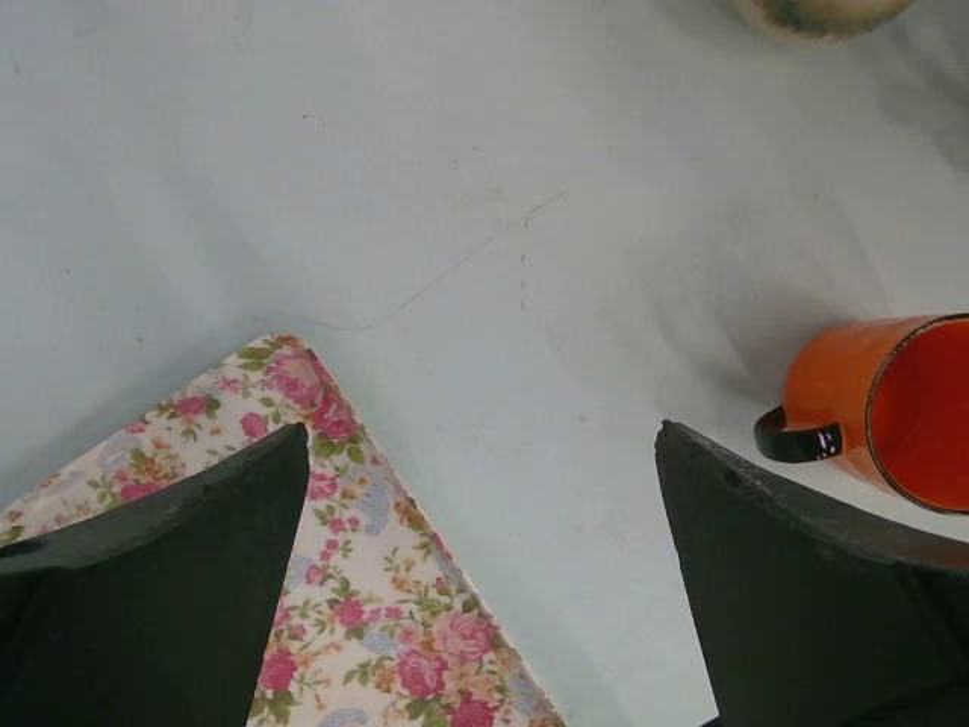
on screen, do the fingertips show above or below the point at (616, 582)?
above
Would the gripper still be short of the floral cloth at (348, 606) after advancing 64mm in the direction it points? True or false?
false
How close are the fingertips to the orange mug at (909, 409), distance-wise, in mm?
approx. 296mm
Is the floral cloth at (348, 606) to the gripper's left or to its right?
left
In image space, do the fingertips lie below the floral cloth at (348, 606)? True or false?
false
